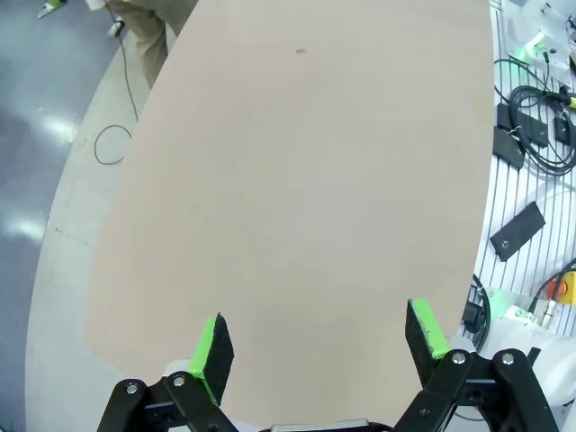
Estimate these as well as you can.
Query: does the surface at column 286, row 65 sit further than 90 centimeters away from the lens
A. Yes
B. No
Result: B
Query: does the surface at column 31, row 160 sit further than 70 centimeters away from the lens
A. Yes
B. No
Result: A
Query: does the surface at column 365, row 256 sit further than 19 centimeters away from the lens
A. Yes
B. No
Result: A
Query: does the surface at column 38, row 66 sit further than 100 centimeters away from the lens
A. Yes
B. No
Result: A
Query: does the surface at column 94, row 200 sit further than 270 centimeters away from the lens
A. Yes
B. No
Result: B
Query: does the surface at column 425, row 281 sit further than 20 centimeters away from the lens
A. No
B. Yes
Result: B
